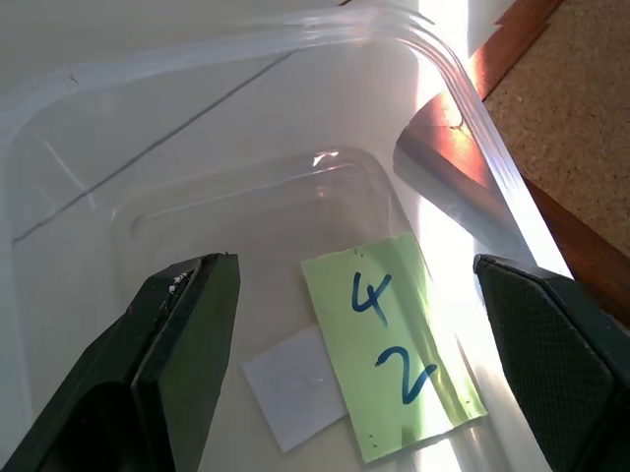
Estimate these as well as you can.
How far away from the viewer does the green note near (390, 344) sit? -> 158 millimeters
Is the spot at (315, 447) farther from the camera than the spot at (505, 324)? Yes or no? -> yes
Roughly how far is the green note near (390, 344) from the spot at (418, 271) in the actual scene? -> 34 millimeters
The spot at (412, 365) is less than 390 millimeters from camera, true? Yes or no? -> yes
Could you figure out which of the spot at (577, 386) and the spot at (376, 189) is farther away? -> the spot at (376, 189)
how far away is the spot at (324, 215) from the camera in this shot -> 176 millimeters
